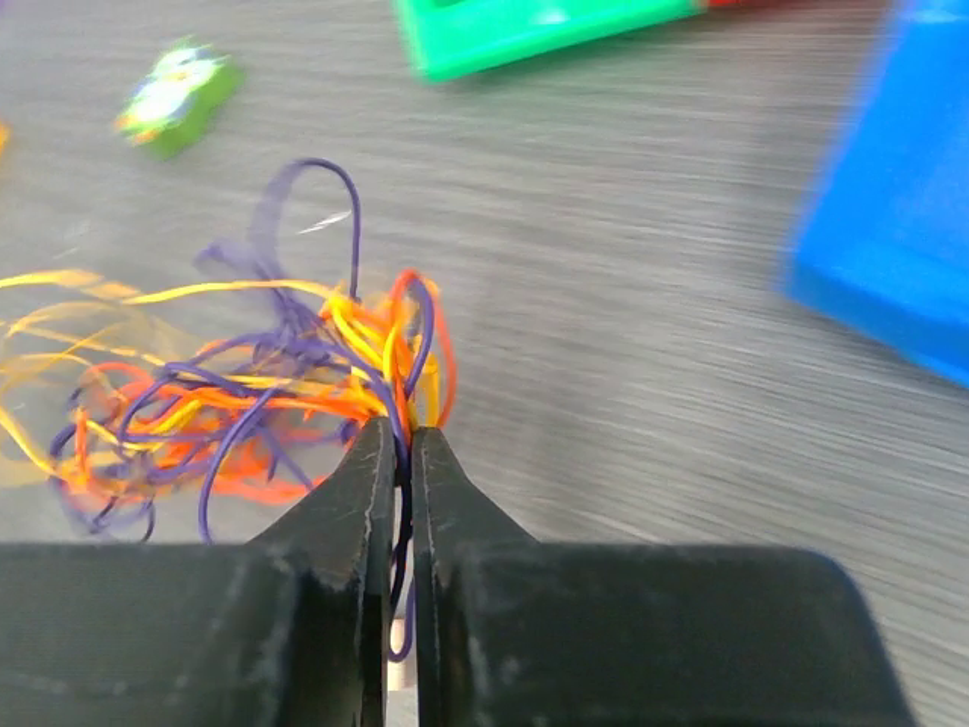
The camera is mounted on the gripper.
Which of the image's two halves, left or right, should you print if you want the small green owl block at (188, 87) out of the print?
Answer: right
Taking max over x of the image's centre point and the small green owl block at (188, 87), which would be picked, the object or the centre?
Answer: the centre
